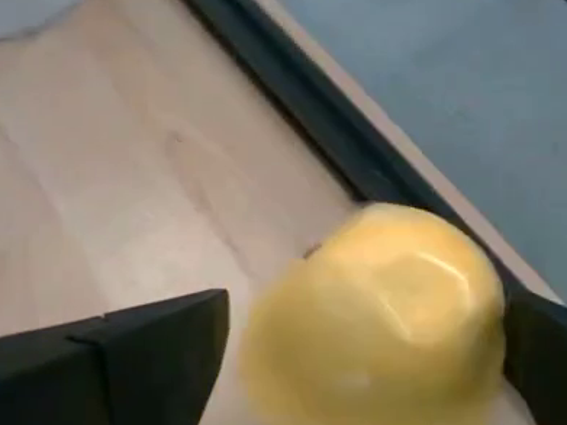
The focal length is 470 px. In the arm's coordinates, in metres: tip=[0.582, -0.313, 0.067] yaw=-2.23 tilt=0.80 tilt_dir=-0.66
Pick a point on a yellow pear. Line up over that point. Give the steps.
Yellow pear: at (373, 341)
Spot straight below the gripper: (360, 320)
Offset right in the picture ~ 0.001 m
Offset up in the picture ~ -0.008 m
Picture right, in the arm's axes = (cos(yaw), sin(yaw)) = (cos(-2.23), sin(-2.23)) = (-0.612, -0.790)
Picture up, in the arm's axes = (-sin(yaw), cos(yaw)) = (0.790, -0.612)
Move = offset right * picture right + offset up * picture up = 0.001 * (-0.612, -0.790) + (-0.008) * (0.790, -0.612) = (-0.007, 0.004) m
New position = tip + move = (0.582, -0.313) + (-0.007, 0.004) = (0.575, -0.309) m
Length of the move = sqrt((-0.007)**2 + 0.004**2) = 0.008 m
Already lined up (within 0.02 m)? 0.008 < 0.02, so yes
